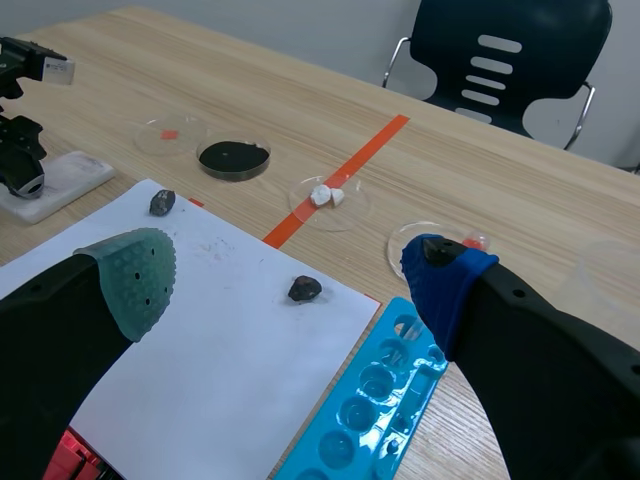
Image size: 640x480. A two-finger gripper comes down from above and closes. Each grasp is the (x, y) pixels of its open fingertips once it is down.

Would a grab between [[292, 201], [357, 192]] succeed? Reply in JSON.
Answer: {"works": true}

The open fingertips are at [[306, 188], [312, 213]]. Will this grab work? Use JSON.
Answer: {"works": false, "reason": "slips"}

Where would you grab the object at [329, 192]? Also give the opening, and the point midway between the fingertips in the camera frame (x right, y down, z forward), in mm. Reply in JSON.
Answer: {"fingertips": [[309, 188], [340, 213]], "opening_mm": 51, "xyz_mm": [-2, -40, 426]}

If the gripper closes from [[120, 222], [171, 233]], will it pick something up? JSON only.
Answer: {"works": false, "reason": "misses"}

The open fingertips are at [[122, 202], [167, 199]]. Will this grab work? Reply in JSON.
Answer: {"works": false, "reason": "finger_hits_object"}

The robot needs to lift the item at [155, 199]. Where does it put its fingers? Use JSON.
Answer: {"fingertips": [[141, 207], [186, 205]]}

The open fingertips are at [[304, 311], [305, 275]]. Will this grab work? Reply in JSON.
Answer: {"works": true}

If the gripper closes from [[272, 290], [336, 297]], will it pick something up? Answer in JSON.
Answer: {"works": true}

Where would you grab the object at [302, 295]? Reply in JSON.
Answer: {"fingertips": [[280, 283], [331, 301]]}

